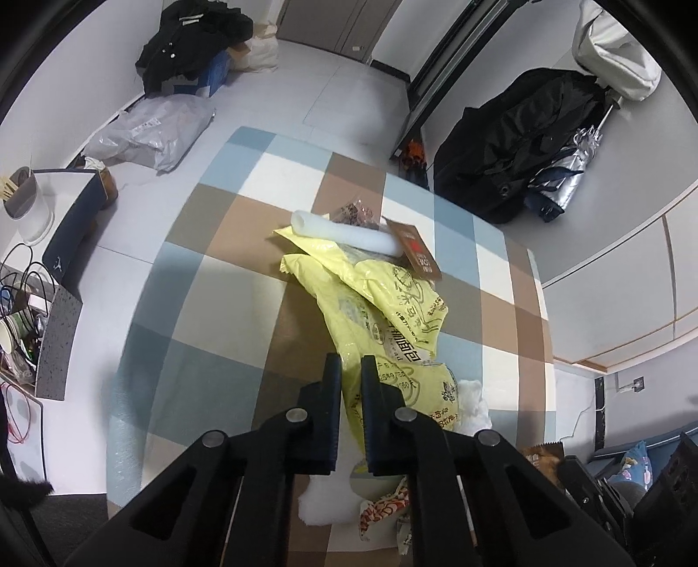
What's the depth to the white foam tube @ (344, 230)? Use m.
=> ~0.189 m
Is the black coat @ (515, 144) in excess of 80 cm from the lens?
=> no
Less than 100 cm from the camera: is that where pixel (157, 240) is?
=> yes
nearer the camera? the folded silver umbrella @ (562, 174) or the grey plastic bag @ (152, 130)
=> the folded silver umbrella
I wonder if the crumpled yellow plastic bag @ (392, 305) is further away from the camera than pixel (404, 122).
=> no
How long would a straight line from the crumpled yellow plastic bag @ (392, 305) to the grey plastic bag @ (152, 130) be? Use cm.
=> ~83.7 cm
